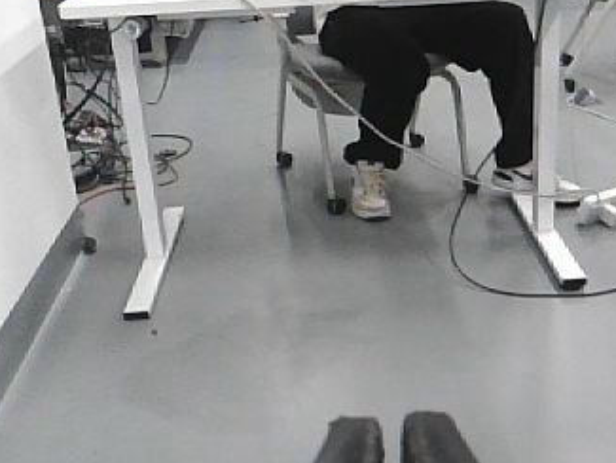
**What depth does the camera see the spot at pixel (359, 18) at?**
8.5ft.

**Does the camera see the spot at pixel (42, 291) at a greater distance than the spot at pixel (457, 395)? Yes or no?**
Yes.

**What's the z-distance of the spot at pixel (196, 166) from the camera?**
10.9ft.

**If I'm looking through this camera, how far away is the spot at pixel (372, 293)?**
7.6ft.

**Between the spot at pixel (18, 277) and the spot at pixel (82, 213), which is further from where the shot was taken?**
The spot at pixel (82, 213).

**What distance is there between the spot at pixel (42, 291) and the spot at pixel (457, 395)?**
3.5ft.

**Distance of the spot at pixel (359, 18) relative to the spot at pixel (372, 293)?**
2.6ft.

